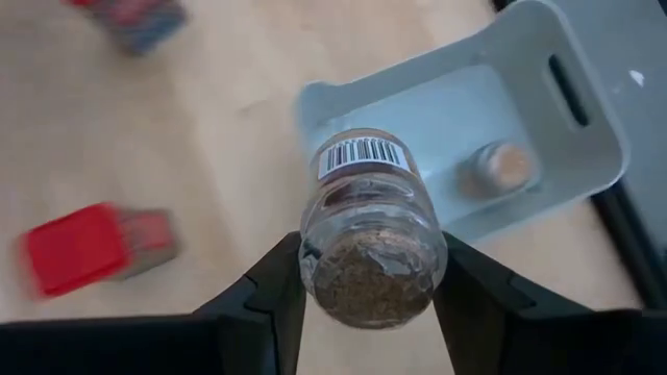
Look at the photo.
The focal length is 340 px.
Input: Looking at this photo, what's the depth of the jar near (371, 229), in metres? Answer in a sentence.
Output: From the viewpoint of this photo, the jar near (371, 229) is 0.077 metres away.
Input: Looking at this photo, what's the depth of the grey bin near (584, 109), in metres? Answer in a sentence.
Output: From the viewpoint of this photo, the grey bin near (584, 109) is 0.235 metres away.
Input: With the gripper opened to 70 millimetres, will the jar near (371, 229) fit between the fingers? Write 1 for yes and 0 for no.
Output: 1
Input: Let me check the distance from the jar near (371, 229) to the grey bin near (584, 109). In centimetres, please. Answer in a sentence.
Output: The grey bin near (584, 109) lies at a distance from the jar near (371, 229) of about 23.8 centimetres.
